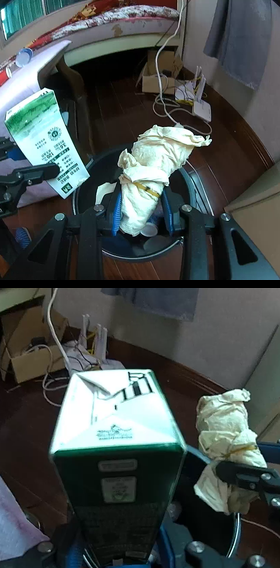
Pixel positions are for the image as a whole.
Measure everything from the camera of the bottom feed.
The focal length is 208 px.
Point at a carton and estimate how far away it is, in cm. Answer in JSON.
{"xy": [118, 441], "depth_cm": 5.7}
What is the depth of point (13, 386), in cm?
68.5
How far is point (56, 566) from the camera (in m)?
0.069
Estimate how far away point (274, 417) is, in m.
0.353
